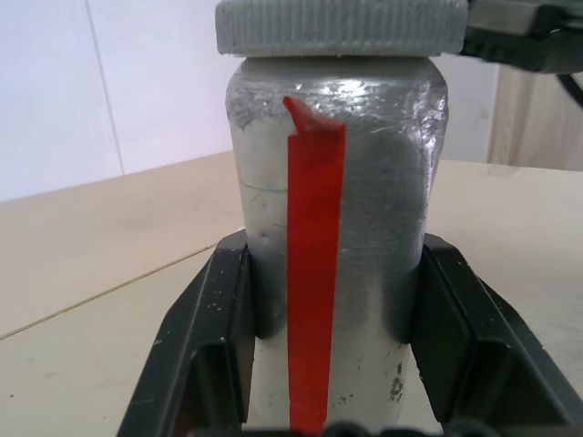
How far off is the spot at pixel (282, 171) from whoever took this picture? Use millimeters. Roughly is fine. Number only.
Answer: 65
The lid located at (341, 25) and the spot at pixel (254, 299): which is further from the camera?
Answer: spot at pixel (254, 299)
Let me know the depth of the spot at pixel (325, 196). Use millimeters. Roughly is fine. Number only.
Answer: 63
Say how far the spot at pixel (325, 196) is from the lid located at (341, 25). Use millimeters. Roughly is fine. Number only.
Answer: 28
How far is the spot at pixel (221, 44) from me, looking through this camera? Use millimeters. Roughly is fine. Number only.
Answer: 64
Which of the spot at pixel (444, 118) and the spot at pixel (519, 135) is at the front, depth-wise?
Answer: spot at pixel (444, 118)
